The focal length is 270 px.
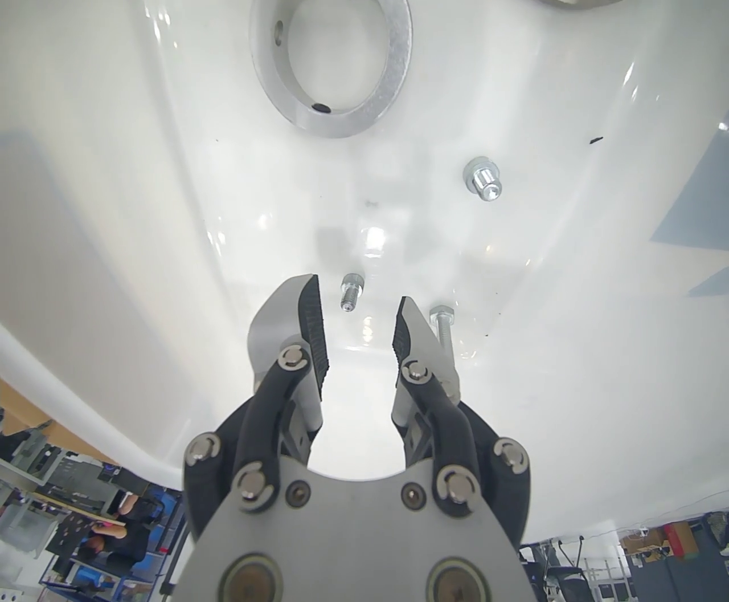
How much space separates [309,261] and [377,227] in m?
0.04

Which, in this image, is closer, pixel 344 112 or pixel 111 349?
pixel 344 112

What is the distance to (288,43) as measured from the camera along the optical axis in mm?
89

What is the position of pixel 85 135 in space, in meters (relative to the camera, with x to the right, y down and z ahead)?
(-0.130, -0.081, 0.119)

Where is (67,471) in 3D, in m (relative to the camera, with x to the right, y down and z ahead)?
(-3.136, 1.808, 2.656)

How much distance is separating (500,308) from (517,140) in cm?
8.9

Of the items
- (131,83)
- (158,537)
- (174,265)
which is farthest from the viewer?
(158,537)

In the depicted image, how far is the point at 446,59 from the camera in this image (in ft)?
0.29

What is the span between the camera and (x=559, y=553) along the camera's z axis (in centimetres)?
350.7

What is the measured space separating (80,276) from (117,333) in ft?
0.16

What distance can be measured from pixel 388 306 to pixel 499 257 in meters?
0.07

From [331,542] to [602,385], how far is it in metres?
0.24

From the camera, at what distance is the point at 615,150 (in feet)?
0.32

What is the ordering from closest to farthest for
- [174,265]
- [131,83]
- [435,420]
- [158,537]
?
[435,420]
[131,83]
[174,265]
[158,537]

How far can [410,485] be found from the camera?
0.06m

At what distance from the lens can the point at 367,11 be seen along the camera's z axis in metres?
0.08

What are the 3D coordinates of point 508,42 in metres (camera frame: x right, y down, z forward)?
(0.050, -0.085, 0.082)

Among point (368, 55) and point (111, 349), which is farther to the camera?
point (111, 349)

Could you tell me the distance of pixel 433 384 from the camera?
0.09 m

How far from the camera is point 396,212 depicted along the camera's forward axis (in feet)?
0.42

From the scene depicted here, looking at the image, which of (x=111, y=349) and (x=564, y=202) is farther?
(x=111, y=349)

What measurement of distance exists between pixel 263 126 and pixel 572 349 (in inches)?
8.48

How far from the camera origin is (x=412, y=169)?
0.11m
